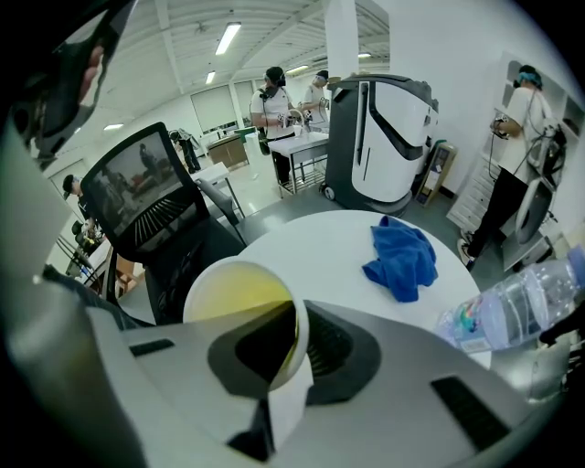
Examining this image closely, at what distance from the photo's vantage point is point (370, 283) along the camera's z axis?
7.05 inches

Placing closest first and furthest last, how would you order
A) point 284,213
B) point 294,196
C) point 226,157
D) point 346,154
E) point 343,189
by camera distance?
1. point 346,154
2. point 343,189
3. point 284,213
4. point 294,196
5. point 226,157

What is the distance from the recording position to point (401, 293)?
14.9cm

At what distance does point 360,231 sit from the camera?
0.801 ft

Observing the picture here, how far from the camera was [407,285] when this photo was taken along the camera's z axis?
0.472ft

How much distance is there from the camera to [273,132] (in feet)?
4.399

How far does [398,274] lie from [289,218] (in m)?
1.115

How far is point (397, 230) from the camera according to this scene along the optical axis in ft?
0.630

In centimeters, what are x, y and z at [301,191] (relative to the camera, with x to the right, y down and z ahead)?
(3.4, -45.7, 149.3)

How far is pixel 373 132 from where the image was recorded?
0.657 meters

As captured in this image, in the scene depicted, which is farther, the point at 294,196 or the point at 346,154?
the point at 294,196

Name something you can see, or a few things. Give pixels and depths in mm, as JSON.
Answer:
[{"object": "round white table", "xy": [329, 247], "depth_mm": 230}, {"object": "single cup", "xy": [234, 292], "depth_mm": 114}]

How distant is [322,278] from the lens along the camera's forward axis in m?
0.196

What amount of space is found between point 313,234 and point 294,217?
0.993 meters

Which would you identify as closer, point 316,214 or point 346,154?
point 316,214

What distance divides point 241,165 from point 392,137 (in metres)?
3.175

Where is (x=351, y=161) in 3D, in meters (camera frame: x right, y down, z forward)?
(0.385, -0.516, 0.896)

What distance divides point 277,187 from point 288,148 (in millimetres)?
995
